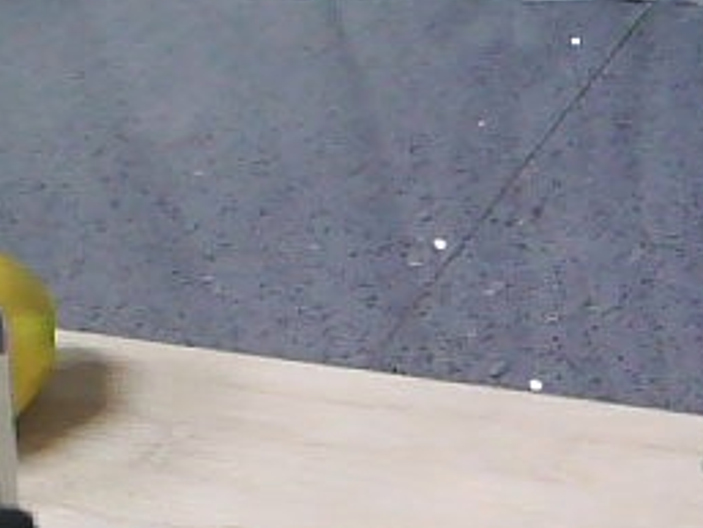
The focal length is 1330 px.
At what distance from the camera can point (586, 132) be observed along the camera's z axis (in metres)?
0.568

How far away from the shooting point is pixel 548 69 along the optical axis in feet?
2.064

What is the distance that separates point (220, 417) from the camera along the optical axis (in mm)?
429

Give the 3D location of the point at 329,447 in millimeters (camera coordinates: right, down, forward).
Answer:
(-6, 54, 404)

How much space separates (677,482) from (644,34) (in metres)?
0.336

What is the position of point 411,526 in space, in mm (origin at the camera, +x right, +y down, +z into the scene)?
(17, 71, 367)

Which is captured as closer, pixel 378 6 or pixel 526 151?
pixel 526 151

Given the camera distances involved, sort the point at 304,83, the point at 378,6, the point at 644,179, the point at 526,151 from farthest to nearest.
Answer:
the point at 378,6 → the point at 304,83 → the point at 526,151 → the point at 644,179

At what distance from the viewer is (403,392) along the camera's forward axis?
0.417 metres

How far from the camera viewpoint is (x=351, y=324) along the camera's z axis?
0.488m

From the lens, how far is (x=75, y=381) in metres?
0.466

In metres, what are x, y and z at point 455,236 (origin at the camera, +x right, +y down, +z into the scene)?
(0.040, -0.011, 0.522)

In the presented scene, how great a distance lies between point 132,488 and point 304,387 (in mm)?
60

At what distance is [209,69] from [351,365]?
0.976 ft

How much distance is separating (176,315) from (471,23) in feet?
0.862

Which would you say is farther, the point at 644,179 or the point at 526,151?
the point at 526,151

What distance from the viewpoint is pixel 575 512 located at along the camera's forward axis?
35.4 centimetres

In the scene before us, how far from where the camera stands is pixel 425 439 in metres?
0.396

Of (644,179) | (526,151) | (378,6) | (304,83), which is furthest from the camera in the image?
(378,6)

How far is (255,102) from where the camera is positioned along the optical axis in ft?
2.207

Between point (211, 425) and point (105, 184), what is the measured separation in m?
0.231

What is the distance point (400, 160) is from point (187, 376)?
17.3 cm
